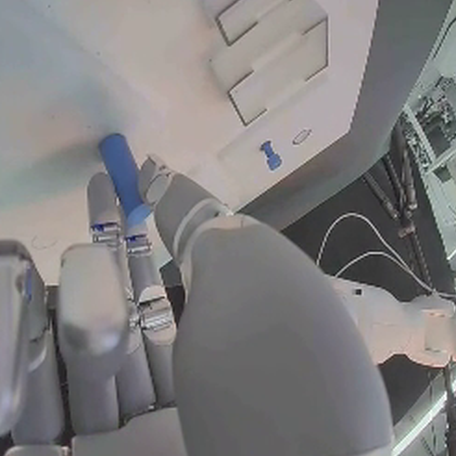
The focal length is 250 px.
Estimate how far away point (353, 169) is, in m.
0.511
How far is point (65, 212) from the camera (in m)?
0.176
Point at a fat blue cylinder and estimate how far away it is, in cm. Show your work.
Location: (121, 165)
Endpoints: (110, 135), (141, 220)
Size in the image = √((141 − 110)² + (220 − 135)²) = 90 px
Real size ≈ 4.3 cm
Depth = focal length × real size ÷ size in the image = 250 × 4.3 ÷ 90 = 11.9 cm
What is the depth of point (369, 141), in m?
0.388
